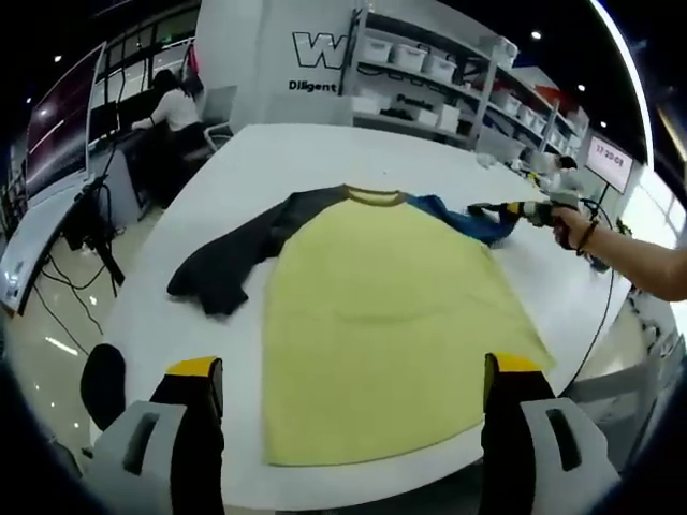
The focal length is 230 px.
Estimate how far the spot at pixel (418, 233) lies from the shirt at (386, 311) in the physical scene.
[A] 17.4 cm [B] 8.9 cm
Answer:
[A] 17.4 cm
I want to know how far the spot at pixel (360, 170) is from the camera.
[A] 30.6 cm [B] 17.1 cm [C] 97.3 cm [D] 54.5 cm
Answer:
[D] 54.5 cm
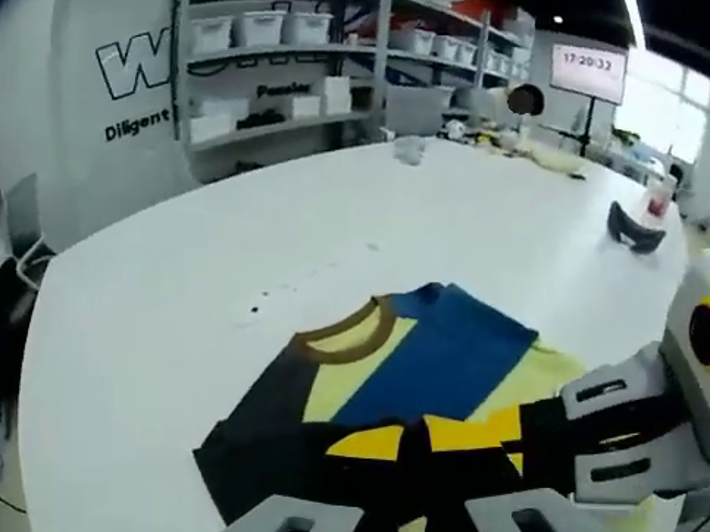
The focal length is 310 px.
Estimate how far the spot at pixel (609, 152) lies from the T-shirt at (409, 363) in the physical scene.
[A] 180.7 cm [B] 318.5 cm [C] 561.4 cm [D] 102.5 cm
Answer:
[B] 318.5 cm
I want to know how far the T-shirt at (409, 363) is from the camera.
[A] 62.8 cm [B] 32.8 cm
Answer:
[B] 32.8 cm
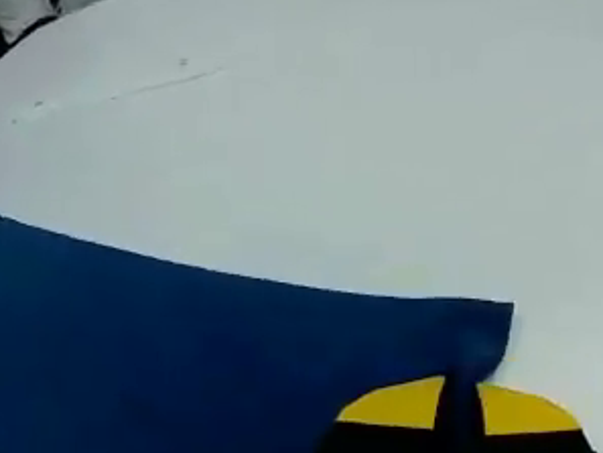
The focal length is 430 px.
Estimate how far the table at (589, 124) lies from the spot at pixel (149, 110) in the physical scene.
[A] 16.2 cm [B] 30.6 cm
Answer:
[B] 30.6 cm
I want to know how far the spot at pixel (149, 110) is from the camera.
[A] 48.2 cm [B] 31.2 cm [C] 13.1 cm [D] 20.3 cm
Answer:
[B] 31.2 cm
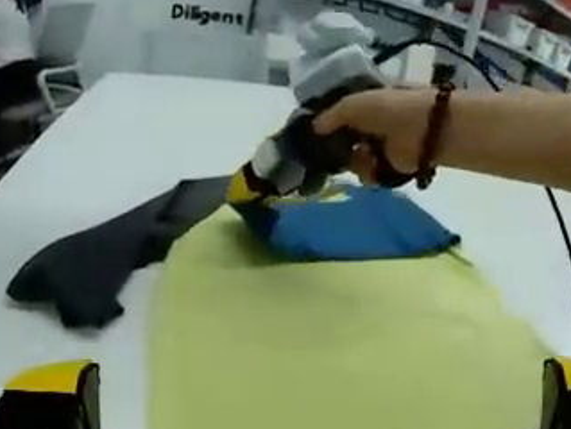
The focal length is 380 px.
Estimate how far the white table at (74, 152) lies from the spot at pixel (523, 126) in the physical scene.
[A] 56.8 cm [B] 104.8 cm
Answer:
[A] 56.8 cm
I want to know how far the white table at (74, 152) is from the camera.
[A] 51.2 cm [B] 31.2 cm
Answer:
[A] 51.2 cm
